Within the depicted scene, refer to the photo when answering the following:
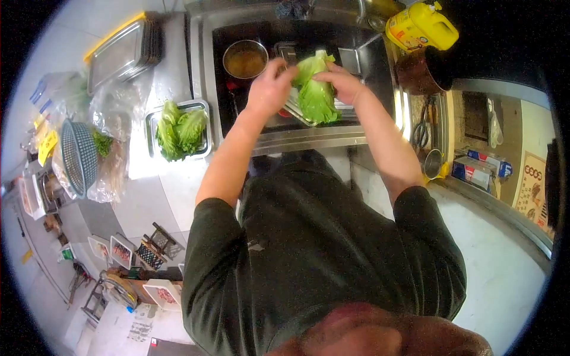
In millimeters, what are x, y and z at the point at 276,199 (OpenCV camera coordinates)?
(-5, 32, 388)

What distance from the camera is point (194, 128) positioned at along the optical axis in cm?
48.1

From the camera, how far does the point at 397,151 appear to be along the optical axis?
31.1cm

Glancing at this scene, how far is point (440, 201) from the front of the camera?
0.536 metres

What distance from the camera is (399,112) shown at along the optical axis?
0.566 metres

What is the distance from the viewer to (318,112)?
369 millimetres

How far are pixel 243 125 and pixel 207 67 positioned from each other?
310mm

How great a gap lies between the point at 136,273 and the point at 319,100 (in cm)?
224.5

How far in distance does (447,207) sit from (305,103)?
0.714 metres

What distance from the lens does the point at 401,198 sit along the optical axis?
0.295 m

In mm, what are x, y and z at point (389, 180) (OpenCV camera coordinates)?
(228, -8, 327)

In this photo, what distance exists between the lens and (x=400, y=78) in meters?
0.520

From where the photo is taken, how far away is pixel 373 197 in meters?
1.169

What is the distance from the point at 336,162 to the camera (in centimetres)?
145.2

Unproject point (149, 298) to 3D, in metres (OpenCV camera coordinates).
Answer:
(-1.321, 1.169, 1.245)
